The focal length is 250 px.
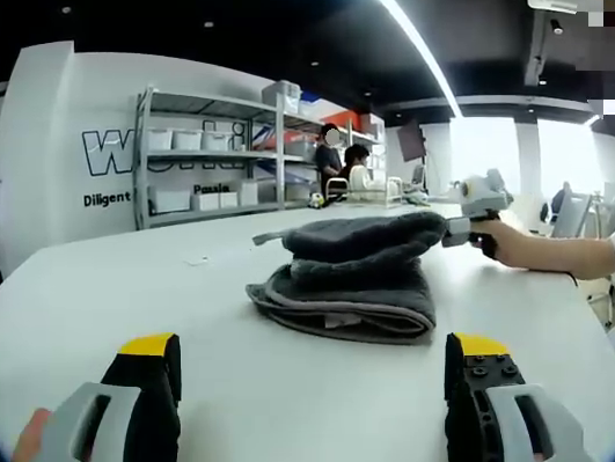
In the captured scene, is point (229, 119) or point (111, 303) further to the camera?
point (229, 119)

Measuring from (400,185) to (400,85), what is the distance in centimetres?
373.2

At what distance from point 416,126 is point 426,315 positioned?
2.31 metres

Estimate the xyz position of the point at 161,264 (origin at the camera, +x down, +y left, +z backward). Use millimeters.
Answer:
(63, 274, -398)

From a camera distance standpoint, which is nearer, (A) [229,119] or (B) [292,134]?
(A) [229,119]

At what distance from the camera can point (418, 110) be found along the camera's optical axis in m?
5.03

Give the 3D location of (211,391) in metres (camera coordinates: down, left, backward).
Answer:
(0.108, 0.065, -0.129)

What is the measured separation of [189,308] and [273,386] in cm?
15.3

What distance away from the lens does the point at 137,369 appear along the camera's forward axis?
6.8cm

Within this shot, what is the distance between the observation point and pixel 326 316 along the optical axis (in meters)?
0.21

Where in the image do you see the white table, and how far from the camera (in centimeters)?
(110, 288), 27.0 centimeters

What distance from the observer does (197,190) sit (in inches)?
102.54

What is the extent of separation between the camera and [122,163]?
1.90 m

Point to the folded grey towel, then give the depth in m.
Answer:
(348, 283), 0.233 m

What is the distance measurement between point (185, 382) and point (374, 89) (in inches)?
205.71

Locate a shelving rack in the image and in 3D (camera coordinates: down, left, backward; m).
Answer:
[210,155], at (-0.736, 0.956, -2.193)

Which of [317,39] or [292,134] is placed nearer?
[317,39]

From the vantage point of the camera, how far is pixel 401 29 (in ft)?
7.28

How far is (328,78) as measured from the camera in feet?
12.06

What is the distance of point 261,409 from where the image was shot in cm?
11.9
